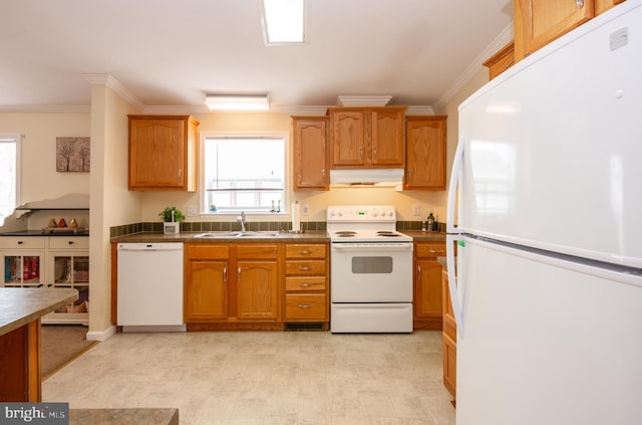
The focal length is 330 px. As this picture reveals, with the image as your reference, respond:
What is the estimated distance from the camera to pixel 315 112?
12.7 ft

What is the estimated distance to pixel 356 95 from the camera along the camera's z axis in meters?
3.51

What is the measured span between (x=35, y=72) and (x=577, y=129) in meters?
4.08

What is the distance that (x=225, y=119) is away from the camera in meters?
3.91

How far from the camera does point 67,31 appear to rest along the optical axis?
2330mm

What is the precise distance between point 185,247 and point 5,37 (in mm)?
2081

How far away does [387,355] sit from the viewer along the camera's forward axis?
2.74 m

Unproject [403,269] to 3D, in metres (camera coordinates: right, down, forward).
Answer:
(0.81, 0.56, 3.21)

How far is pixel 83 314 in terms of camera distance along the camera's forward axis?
137 inches

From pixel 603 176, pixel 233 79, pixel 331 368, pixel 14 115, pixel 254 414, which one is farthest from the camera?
pixel 14 115

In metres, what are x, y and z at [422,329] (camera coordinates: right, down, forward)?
(1.03, 1.18, 3.32)

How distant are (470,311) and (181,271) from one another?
283 centimetres

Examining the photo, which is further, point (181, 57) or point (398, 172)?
point (398, 172)

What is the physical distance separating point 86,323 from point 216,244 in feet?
5.42

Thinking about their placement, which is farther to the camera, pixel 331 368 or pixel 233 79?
pixel 233 79

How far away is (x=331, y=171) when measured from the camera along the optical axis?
3521 millimetres

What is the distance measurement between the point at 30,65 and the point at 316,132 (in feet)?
8.62

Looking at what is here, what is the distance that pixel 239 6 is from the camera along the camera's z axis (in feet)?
6.70

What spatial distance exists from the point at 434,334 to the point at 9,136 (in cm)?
535

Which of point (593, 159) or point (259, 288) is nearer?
point (593, 159)

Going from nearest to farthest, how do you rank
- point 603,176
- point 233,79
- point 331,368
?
1. point 603,176
2. point 331,368
3. point 233,79

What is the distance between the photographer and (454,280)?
1188 millimetres

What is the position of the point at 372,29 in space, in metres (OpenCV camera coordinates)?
(0.36, -1.27, 2.29)
